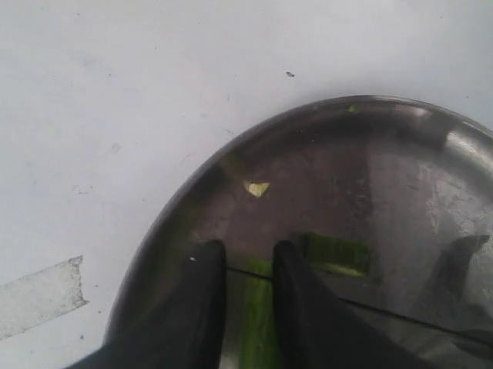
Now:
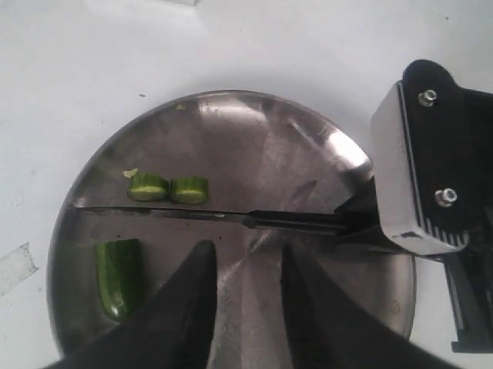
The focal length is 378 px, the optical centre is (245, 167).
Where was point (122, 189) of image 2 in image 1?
[240, 210]
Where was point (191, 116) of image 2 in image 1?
[359, 128]
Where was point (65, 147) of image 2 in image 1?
[169, 121]
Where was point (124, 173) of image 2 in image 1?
[250, 186]
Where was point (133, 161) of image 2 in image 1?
[265, 172]
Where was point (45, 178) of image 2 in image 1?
[131, 161]
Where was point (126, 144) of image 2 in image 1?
[264, 145]
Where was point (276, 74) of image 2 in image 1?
[476, 97]
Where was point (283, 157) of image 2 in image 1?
[472, 225]
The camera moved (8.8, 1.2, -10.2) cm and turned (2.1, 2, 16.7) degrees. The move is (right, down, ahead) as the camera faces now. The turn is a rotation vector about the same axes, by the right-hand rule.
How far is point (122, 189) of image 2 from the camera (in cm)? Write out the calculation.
Match in image 1: (240, 210)
Lens distortion: small
With the camera's turn undone = (240, 210) rotated by (-2.1, -2, -16.7) degrees = (242, 225)
Disparity in x = 242 - 122 = 120 px
Pixels from centre = 242 - 245 = -3 px
Depth = (focal length * move right - pixels from centre * move ahead) / disparity = (378 * 8.8 - (-3) * (-10.2)) / 120 = (3326.4 - 30.6) / 120 = 3295.8 / 120 = 27.5 cm
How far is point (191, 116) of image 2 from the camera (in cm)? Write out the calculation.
Match in image 1: (359, 128)
Lens distortion: small
With the camera's turn undone = (359, 128) rotated by (-2.1, -2, -16.7) degrees = (331, 113)
Disparity in x = 331 - 191 = 140 px
Pixels from centre = 331 - 245 = 86 px
Depth = (focal length * move right - pixels from centre * move ahead) / disparity = (378 * 8.8 - 86 * (-10.2)) / 140 = (3326.4 - (-877.2)) / 140 = 4203.6 / 140 = 30.0 cm
